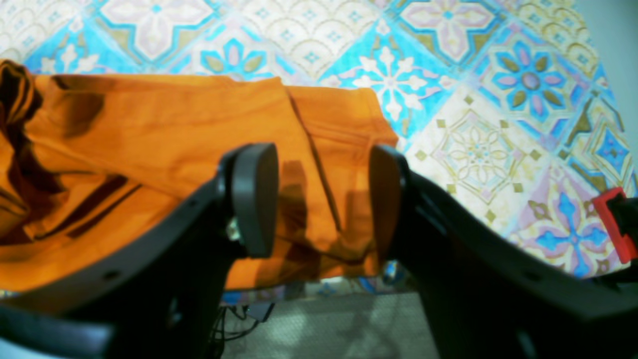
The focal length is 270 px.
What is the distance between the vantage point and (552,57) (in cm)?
24.4

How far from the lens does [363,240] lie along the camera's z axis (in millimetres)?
176

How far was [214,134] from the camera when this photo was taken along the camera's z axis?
0.541 feet

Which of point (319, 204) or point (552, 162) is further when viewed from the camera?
point (552, 162)

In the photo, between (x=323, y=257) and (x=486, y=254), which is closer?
(x=486, y=254)

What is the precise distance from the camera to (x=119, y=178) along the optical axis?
0.558ft

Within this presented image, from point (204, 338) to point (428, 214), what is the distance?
0.240 ft

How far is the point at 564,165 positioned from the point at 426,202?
0.709ft

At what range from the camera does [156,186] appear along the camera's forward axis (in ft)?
0.515

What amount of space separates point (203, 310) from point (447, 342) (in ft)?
0.223

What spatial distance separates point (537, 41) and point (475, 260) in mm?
288

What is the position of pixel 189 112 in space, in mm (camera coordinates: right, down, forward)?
(-80, -41, 167)

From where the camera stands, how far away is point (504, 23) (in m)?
0.250

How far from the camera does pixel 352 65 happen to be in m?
0.225

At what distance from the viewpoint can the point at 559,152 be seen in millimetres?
220

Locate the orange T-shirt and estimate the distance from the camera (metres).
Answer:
(164, 134), 0.162 metres

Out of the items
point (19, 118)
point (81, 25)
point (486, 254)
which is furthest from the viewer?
point (81, 25)

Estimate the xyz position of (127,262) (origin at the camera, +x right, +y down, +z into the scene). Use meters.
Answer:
(-0.041, 0.017, 0.058)
